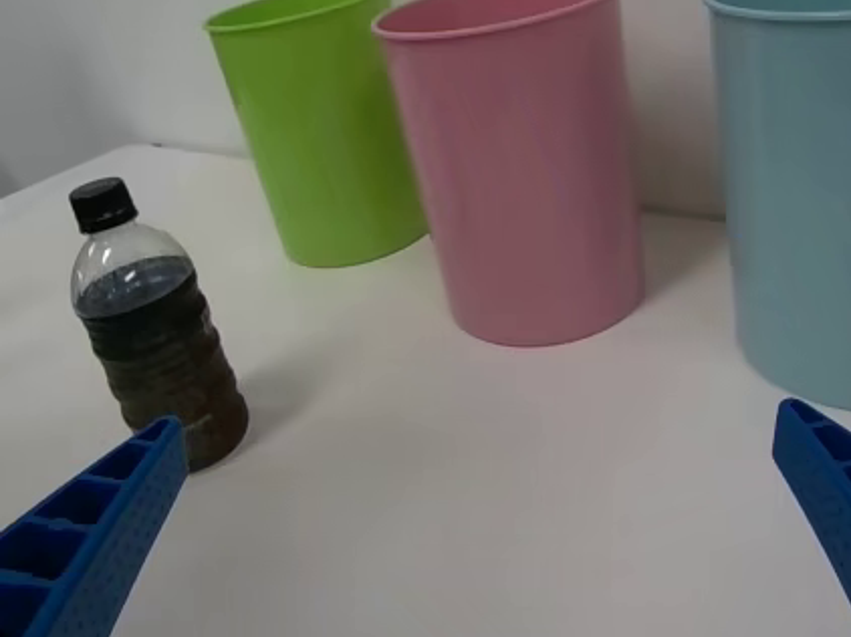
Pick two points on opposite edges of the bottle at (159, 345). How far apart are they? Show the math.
Real size ≈ 18.5 cm
Endpoints: (86, 183), (213, 462)
Size in pixels = √((213 - 86)² + (462 - 183)²) = 307 px
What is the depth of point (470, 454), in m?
0.458
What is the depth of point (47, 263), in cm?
83.4
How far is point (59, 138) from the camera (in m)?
1.341
